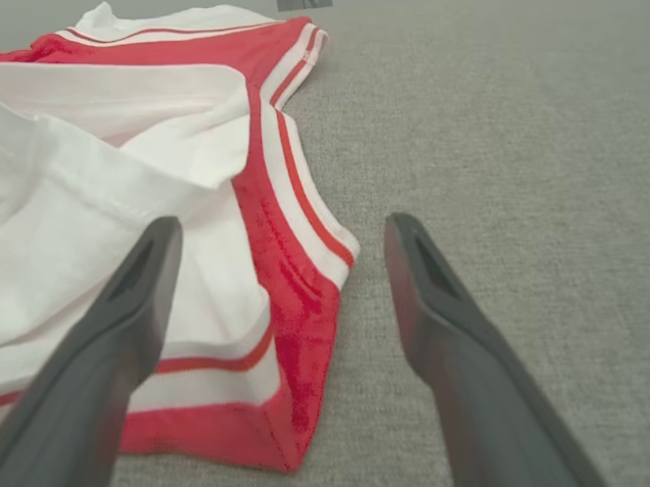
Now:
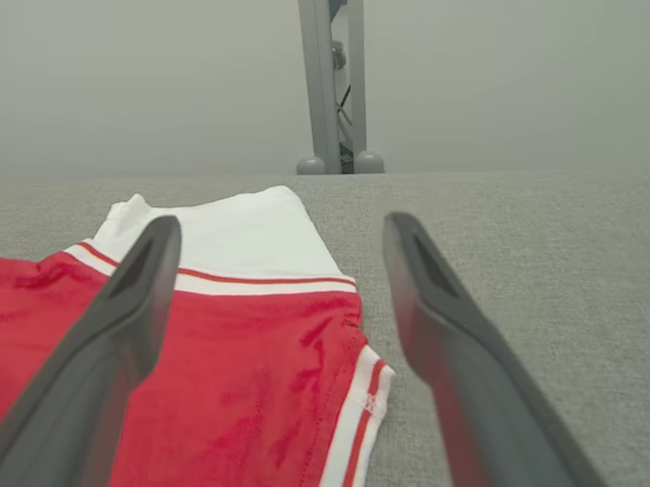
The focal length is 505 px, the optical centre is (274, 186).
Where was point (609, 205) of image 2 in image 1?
[562, 3]
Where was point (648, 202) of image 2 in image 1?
out of view
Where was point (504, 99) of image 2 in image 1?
out of view
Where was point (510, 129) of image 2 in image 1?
out of view
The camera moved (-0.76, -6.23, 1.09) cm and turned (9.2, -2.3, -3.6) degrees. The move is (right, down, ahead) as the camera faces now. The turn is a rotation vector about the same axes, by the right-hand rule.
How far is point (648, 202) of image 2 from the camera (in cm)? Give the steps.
Same point in image 1: out of view, so can't triangulate
Depth ~ 29.9 cm
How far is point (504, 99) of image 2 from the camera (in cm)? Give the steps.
Same point in image 1: out of view, so can't triangulate
Depth ~ 60.1 cm
